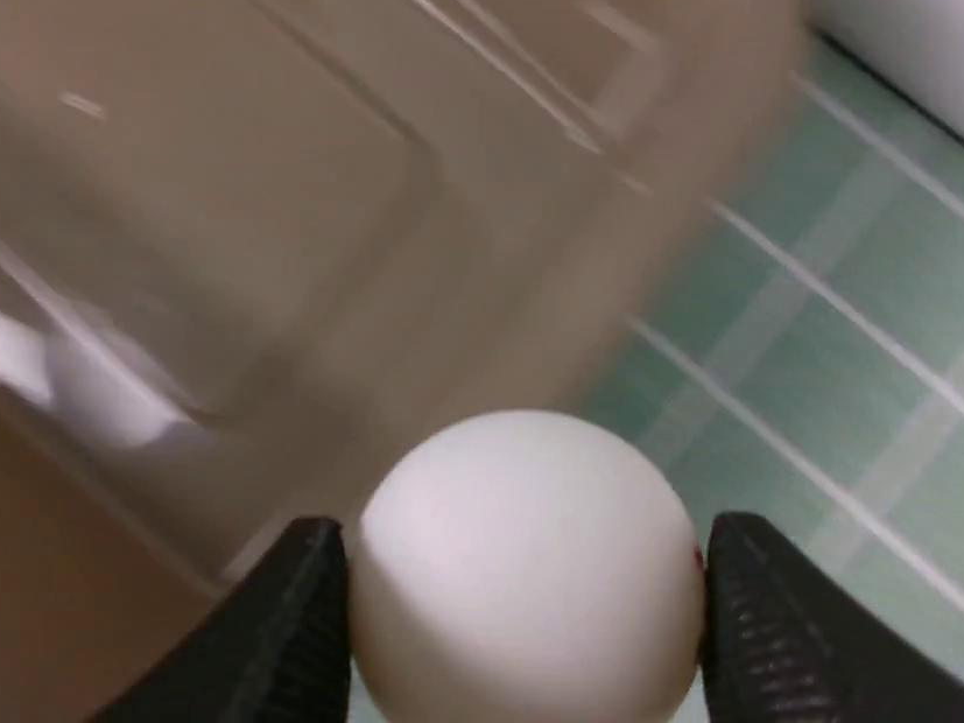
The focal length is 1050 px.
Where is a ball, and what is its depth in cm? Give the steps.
Position in the image: (527, 587)
Endpoints: (351, 566), (701, 566)
Apparent span = 701 - 351 = 350 px
True span ~ 3.6 cm
Depth = focal length * true span / apparent span = 1050 * 3.6 / 350 = 10.8 cm
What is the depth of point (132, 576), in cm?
25.9
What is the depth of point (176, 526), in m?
0.278
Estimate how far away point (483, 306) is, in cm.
27.9
